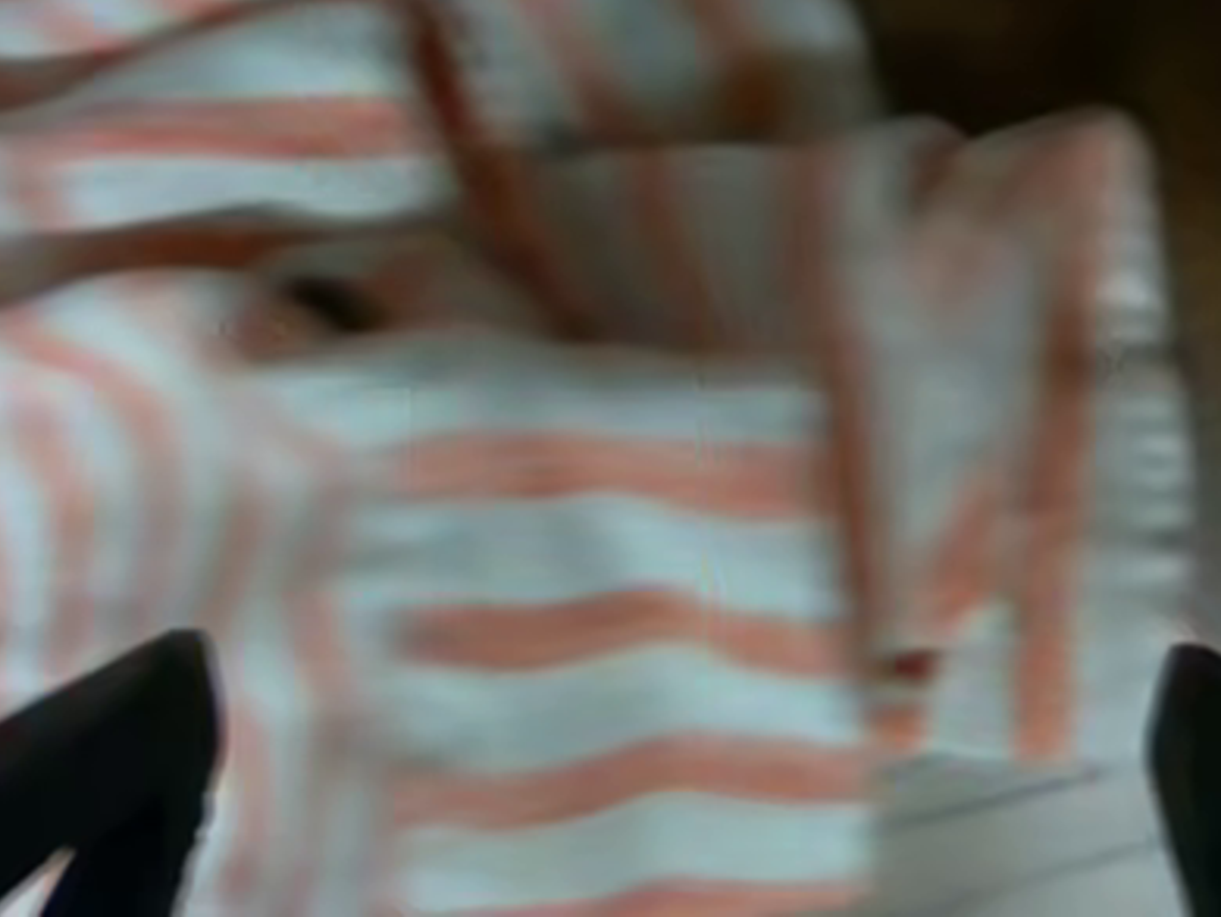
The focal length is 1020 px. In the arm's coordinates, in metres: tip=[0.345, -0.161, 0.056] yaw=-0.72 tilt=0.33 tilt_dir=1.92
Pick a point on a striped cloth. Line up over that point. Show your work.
Striped cloth: pixel (655, 521)
Going straight down, the gripper lands at: (814, 467)
Gap right in the image ≈ -0.018 m
Gap up in the image ≈ -0.002 m
Image right, in the arm's axes = (cos(yaw), sin(yaw)) = (cos(-0.72), sin(-0.72)) = (0.752, -0.659)
Image up, in the arm's axes = (-sin(yaw), cos(yaw)) = (0.659, 0.752)
Move = gap right * image right + gap up * image up = -0.018 * (0.752, -0.659) + (-0.002) * (0.659, 0.752) = (-0.015, 0.010) m
Target = tip + move = (0.345, -0.161) + (-0.015, 0.010) = (0.330, -0.151) m
Length of the move = sqrt((-0.015)^2 + 0.010^2) = 0.018 m
Lined up to begin with (within 0.02 m)? 0.018 < 0.02, so yes
